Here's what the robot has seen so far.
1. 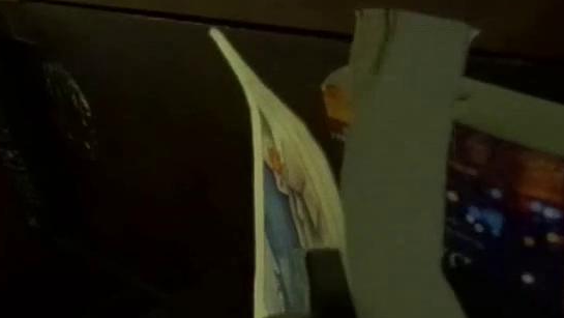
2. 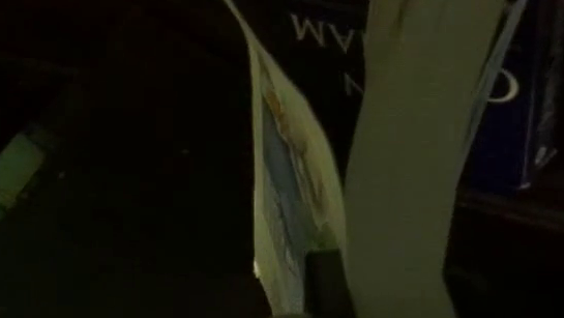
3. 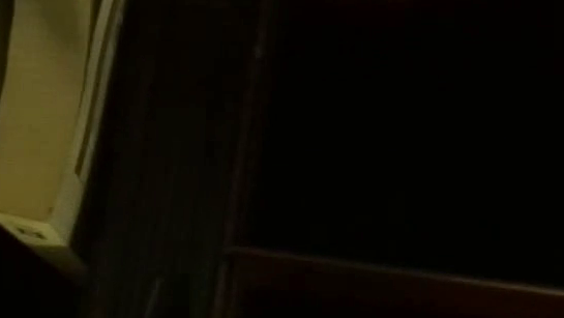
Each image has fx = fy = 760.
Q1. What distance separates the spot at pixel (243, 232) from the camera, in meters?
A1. around 0.236m

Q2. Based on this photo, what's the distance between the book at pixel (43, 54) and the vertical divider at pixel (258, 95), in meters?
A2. around 0.068m

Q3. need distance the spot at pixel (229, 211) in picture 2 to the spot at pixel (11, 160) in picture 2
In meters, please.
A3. around 0.110m

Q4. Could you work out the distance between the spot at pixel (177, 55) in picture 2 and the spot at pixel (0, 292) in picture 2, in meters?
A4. around 0.159m

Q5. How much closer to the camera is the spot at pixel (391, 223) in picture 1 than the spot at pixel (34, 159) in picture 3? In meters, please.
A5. 0.068m

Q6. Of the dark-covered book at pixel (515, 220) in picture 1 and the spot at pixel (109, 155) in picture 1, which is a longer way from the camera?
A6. the spot at pixel (109, 155) in picture 1

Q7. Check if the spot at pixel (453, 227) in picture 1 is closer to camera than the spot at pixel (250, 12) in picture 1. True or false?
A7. true

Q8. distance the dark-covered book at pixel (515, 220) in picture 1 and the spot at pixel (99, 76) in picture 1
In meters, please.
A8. around 0.345m

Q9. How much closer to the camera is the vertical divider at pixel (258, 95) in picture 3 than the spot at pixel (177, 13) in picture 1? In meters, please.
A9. 0.191m

